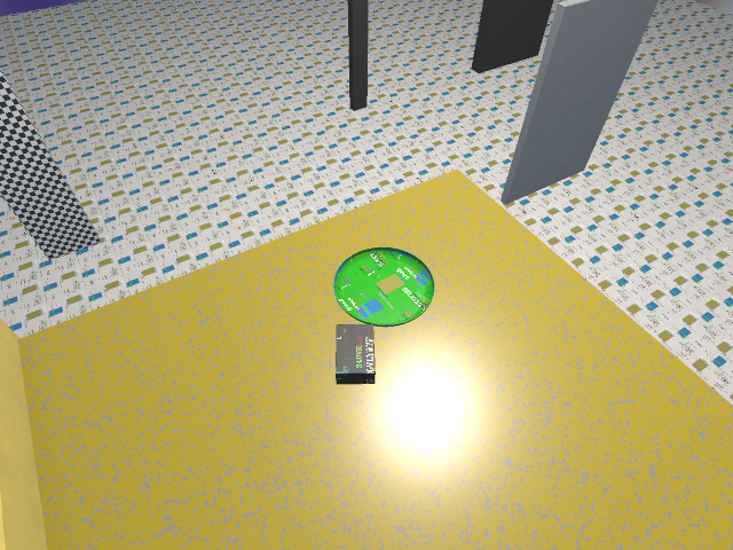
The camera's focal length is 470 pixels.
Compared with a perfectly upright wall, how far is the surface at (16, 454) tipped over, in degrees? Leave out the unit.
0
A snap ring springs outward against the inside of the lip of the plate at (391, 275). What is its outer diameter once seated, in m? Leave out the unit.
0.222
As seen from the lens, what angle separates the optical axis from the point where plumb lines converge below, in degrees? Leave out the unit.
41
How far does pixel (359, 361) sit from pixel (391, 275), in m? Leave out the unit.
0.260
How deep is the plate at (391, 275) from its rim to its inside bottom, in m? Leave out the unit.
0.019
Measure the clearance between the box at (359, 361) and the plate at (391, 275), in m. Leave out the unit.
0.012
